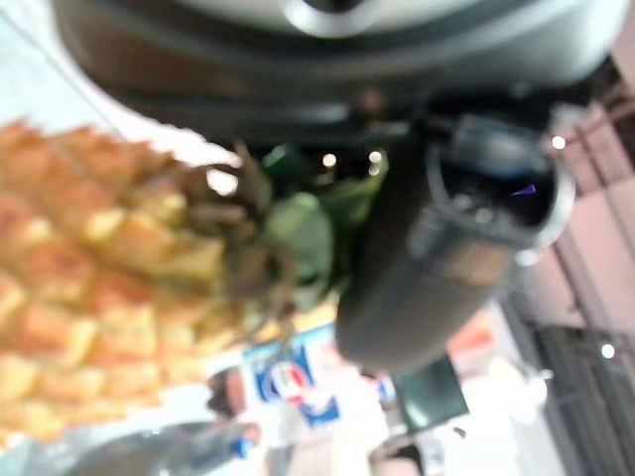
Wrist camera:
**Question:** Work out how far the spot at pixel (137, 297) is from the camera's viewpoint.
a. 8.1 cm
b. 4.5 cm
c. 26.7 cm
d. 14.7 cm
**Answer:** a.

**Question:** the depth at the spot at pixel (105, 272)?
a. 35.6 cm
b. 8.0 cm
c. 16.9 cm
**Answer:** b.

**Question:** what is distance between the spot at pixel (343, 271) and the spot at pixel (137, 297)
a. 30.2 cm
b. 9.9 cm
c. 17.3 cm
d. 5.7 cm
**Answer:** d.

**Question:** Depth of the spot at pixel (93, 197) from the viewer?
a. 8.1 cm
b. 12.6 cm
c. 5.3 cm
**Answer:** a.

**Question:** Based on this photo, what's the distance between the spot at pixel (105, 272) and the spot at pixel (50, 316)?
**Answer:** 1.6 cm

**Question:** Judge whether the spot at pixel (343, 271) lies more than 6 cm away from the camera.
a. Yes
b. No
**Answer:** a.

